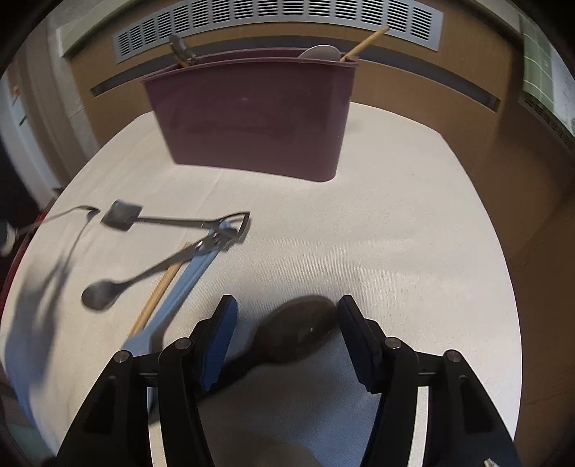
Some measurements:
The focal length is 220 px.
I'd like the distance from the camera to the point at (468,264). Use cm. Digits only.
13.4
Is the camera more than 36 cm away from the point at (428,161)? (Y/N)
N
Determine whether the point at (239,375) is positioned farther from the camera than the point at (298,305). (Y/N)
N
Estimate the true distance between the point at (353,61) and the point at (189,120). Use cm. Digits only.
14.2
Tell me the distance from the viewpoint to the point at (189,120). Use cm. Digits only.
15.9
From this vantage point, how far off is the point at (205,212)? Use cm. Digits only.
16.6
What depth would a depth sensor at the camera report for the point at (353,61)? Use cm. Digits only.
11.1
